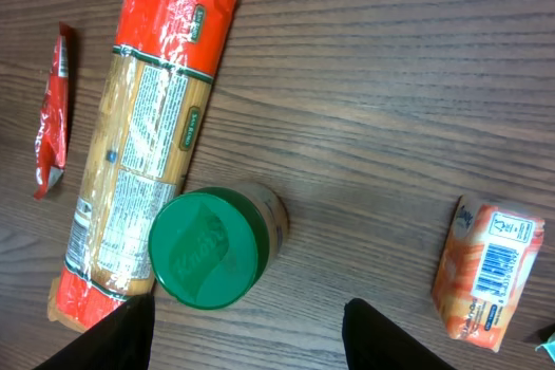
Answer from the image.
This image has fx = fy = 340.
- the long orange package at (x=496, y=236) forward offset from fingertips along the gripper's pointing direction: 74 millimetres
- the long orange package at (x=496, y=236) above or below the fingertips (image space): Above
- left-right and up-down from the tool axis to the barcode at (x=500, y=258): Right by 125 millimetres and down by 31 millimetres
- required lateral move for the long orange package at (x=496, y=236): Right
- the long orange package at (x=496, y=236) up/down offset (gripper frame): Down by 21 millimetres
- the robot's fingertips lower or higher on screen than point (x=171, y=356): Higher
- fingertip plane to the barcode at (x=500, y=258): 69 millimetres
